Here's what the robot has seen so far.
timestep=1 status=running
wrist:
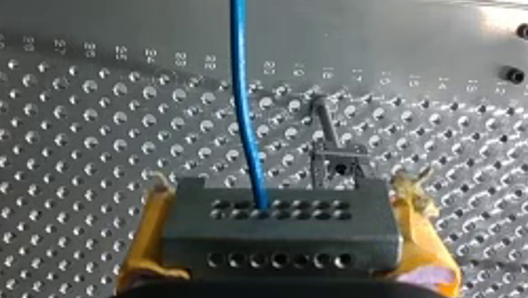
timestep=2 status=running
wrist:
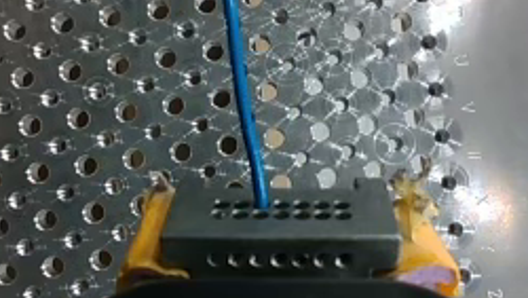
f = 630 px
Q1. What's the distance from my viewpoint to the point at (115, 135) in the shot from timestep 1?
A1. 450 mm

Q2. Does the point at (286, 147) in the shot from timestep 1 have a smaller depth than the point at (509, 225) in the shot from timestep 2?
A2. No

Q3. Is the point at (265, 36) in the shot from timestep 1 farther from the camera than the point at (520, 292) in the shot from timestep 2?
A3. Yes

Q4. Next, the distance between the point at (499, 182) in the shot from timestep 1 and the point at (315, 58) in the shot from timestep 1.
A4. 166 mm

